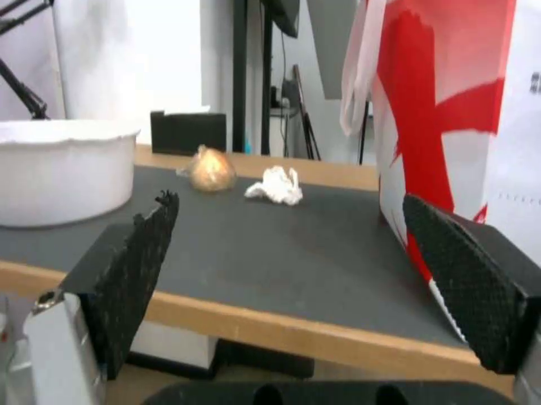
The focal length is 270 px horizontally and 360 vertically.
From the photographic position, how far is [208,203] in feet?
1.589

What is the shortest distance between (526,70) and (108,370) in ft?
0.871

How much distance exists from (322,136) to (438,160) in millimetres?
2892

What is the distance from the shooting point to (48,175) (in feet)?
1.158

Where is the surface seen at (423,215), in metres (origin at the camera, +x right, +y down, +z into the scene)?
(0.062, 0.005, 0.111)

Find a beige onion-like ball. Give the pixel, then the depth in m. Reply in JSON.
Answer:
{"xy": [211, 169], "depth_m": 0.531}

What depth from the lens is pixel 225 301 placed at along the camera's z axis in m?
0.263

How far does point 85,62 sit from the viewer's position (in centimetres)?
96.7

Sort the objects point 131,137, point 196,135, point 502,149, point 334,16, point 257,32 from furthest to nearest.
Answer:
1. point 334,16
2. point 257,32
3. point 196,135
4. point 131,137
5. point 502,149

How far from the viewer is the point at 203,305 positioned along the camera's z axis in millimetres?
256

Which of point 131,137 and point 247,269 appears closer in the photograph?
point 247,269

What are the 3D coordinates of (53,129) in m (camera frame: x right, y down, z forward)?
(-0.400, -0.097, 0.506)

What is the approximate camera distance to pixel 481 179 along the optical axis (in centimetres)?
20.4

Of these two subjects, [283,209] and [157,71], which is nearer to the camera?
[283,209]

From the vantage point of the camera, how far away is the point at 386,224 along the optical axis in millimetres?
433

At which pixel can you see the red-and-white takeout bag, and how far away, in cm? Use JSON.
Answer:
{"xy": [451, 107], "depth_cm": 22.2}

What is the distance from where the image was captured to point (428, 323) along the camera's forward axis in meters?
0.243

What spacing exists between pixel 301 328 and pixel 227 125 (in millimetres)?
1016

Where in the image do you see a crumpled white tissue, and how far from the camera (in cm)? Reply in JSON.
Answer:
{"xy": [276, 185], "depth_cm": 51.1}

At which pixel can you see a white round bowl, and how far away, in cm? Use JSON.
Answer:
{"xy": [62, 169], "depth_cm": 35.7}

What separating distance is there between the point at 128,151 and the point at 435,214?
445 millimetres
